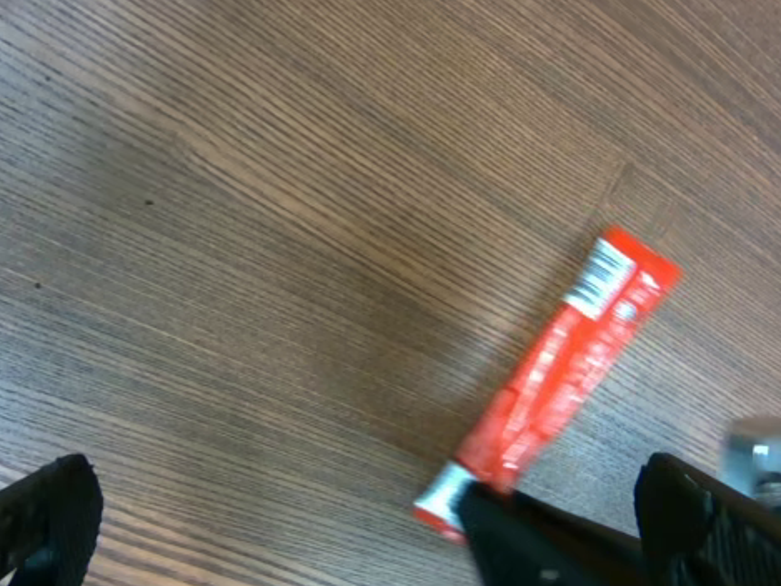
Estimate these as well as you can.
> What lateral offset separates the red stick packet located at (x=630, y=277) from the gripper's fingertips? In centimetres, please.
right: 12cm
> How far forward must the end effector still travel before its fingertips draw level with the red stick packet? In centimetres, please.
15cm
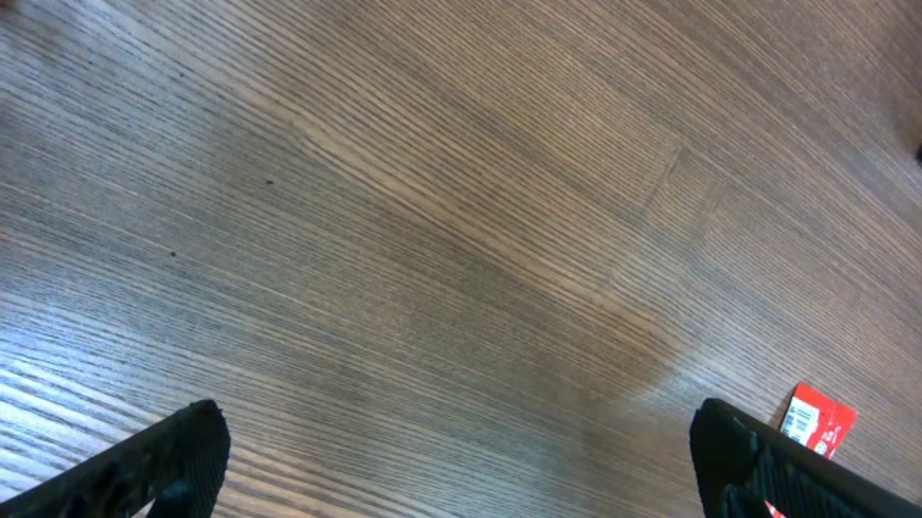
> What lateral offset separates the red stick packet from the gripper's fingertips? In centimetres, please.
right: 23cm
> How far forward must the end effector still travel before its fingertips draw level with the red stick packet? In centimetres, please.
15cm
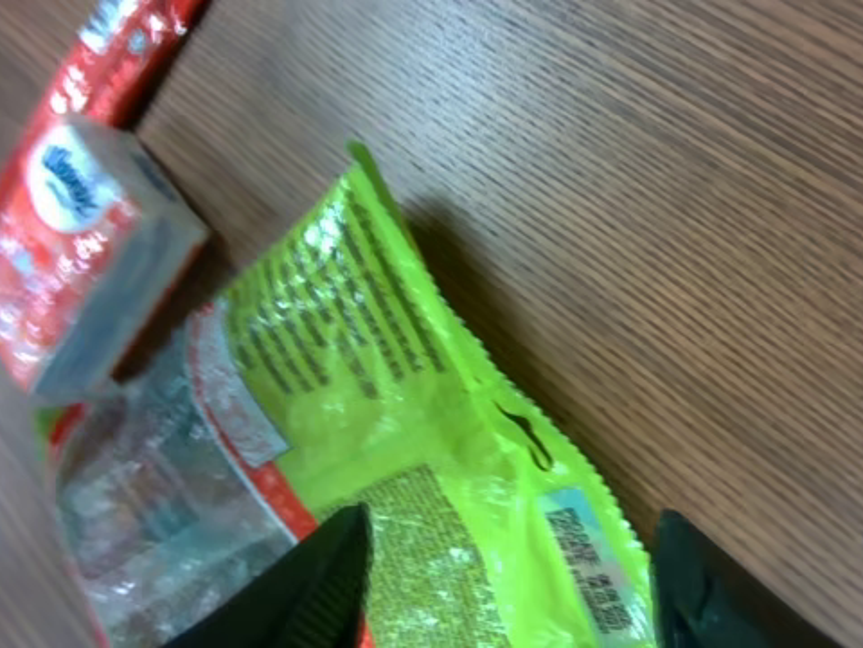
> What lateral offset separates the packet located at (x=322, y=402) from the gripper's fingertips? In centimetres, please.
left: 5cm
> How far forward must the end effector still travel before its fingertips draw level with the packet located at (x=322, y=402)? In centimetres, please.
6cm
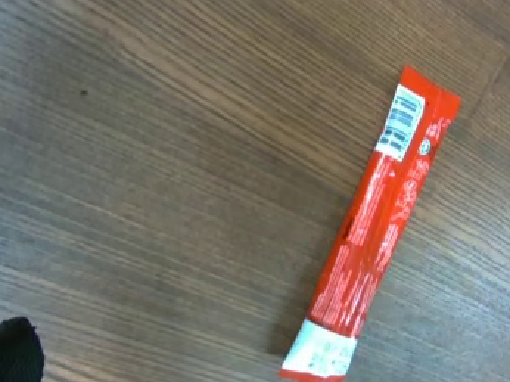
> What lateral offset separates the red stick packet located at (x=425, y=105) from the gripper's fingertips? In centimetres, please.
right: 7cm
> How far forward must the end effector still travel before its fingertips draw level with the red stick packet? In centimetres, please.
15cm
